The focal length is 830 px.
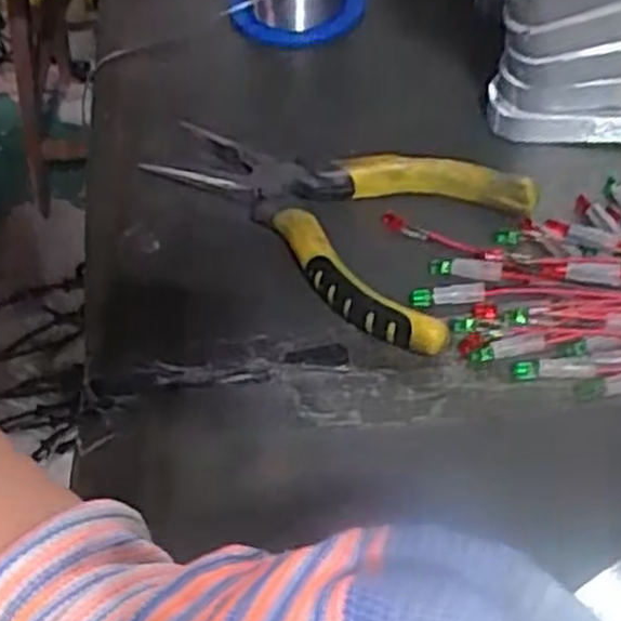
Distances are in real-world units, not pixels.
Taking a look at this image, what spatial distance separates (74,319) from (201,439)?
1105 millimetres

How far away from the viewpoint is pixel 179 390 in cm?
29.2

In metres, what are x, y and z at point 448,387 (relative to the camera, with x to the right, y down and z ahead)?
(0.048, 0.028, 0.291)

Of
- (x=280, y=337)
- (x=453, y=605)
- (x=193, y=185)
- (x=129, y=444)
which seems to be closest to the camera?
(x=453, y=605)

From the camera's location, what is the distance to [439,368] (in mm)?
297

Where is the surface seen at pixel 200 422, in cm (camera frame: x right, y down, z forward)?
(-3.8, 3.9, 28.2)

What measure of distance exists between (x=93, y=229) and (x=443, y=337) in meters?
0.147

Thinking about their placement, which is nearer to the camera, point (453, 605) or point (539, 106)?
point (453, 605)

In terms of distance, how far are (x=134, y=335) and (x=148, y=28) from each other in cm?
18.9

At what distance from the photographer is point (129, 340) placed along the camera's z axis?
0.309 meters

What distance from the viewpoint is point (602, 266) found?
31.6 centimetres

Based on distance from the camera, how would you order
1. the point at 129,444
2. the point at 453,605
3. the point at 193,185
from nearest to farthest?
the point at 453,605 < the point at 129,444 < the point at 193,185

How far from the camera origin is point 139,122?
1.240 ft

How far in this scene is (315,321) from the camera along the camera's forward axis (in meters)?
0.312

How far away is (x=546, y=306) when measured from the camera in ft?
1.007

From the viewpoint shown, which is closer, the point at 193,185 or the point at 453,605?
the point at 453,605

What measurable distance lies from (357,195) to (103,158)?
11.1 cm

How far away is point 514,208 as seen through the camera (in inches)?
13.27

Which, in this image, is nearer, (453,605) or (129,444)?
(453,605)

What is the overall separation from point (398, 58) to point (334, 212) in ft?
0.386

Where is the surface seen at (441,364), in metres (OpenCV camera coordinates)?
(0.046, 0.020, 0.298)

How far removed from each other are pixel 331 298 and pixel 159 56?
0.179 meters

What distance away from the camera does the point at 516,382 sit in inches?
11.61
